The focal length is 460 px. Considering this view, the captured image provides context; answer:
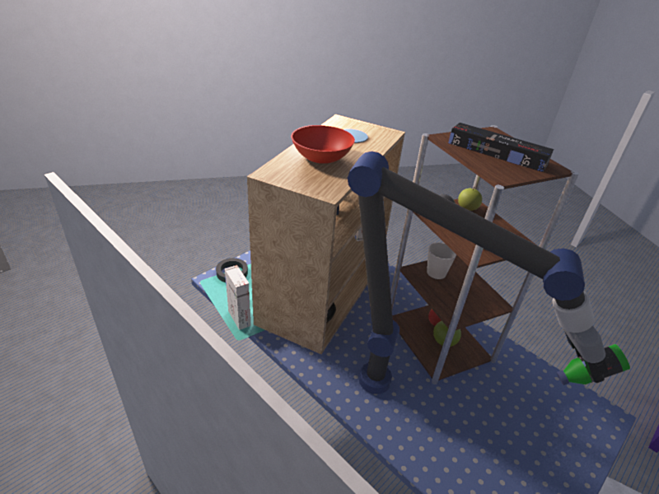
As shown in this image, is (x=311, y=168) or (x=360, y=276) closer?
(x=311, y=168)

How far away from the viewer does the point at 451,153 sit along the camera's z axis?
101.5 centimetres

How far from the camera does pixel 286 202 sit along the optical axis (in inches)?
42.44

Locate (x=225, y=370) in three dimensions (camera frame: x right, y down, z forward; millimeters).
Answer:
(-159, 189, 695)

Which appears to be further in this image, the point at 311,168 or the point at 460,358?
the point at 460,358

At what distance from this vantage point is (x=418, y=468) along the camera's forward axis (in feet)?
3.511

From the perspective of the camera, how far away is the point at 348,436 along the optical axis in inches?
81.92

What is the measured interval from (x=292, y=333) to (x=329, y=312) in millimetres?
148

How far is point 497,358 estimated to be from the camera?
1.356 metres

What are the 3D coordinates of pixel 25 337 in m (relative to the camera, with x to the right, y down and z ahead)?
(-1.601, 0.476, 2.405)

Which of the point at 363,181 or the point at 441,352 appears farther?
the point at 441,352

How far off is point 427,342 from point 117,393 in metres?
1.586

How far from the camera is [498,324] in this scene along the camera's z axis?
2722 mm

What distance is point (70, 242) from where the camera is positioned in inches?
45.49

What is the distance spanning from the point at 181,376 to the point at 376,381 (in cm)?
53.7

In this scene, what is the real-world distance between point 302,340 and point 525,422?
2.072 feet

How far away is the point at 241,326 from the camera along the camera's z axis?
1.370m
